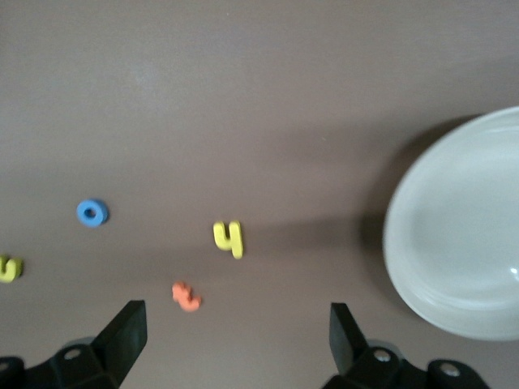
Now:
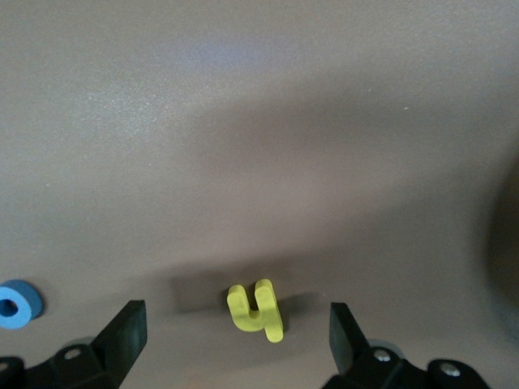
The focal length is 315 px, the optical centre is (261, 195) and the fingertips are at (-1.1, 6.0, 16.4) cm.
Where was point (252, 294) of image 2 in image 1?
[227, 227]
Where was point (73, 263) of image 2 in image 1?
[129, 194]
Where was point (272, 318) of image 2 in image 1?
[237, 243]
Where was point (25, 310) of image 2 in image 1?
[100, 215]
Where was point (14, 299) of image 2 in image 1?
[94, 208]
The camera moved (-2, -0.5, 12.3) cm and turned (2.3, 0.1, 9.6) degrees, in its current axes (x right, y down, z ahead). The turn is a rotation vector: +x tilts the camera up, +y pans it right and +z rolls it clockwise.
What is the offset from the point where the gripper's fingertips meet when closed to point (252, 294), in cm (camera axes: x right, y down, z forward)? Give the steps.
Same point in image 1: (227, 227)
Lens distortion: small
Without the rotation = (227, 227) rotated by (-2.3, -0.1, -9.6) degrees = (233, 245)
Disparity in y = 245 − 294 = -49 px
Pixels from centre = 245 − 195 = 50 px
Depth = (focal length × move down − pixels from centre × move ahead) ÷ disparity = (315 × (-0.5) − 50 × 12.3) ÷ (-49) = (-157.5 − 615) ÷ (-49) = -772.5 ÷ (-49) = 15.8 cm
Right of the camera = (x − centre x) × depth ÷ focal length = (252 − 261) × 15.8 ÷ 315 = -0.5 cm
Down from the camera = (y − centre y) × depth ÷ focal length = (294 − 195) × 15.8 ÷ 315 = 5.0 cm
Offset = (right, down, depth) − fingertips = (-0.5, 5.0, 15.8) − (-1.1, 6.0, 16.4) = (0.6, -1.0, -0.6) cm
Between the fingers? maybe
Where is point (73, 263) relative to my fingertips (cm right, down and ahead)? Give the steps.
Same point in image 1: (129, 194)
Lens distortion: small
Without the rotation = (129, 194) rotated by (-2.3, -0.1, -9.6) degrees = (131, 229)
Disparity in x = 131 − 73 = 58 px
Pixels from centre = 131 − 261 = -130 px
Depth = (focal length × move right − pixels from centre × move ahead) ÷ disparity = (315 × (-2) − (-130) × 12.3) ÷ 58 = (-630 − (-1599)) ÷ 58 = 969 ÷ 58 = 16.7 cm
Right of the camera ≈ -10.1 cm
Down from the camera ≈ 3.7 cm
Offset = (right, down, depth) − fingertips = (-10.1, 3.7, 16.7) − (-1.1, 6.0, 16.4) = (-9.0, -2.3, 0.3) cm
Between the fingers? no
